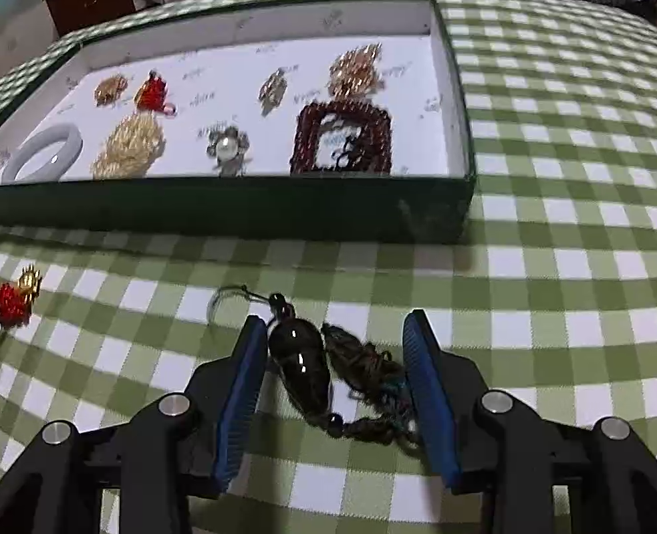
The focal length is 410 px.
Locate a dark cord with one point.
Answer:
[303, 362]

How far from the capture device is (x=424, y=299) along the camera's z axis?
0.466 feet

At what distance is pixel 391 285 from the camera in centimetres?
14.7

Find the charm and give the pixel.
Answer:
(15,299)

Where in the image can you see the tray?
(213, 209)

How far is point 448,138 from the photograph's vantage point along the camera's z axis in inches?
7.16

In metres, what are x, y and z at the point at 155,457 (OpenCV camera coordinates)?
(-0.031, 0.036, 0.065)

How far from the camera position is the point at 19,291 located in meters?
0.157

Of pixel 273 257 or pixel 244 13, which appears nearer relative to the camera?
pixel 273 257

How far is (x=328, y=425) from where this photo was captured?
0.119 meters

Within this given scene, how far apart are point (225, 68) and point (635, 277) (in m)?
0.285

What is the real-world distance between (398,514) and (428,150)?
0.509ft

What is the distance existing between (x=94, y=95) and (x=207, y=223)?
0.210m

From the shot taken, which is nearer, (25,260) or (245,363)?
(245,363)

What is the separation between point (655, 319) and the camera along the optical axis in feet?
0.392

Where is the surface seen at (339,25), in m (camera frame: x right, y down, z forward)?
(0.008, -0.182, 0.271)

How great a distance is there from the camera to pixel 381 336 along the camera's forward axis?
13.6cm

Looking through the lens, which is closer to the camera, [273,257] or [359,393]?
[359,393]

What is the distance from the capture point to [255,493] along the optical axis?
109mm

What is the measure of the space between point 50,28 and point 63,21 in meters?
0.383
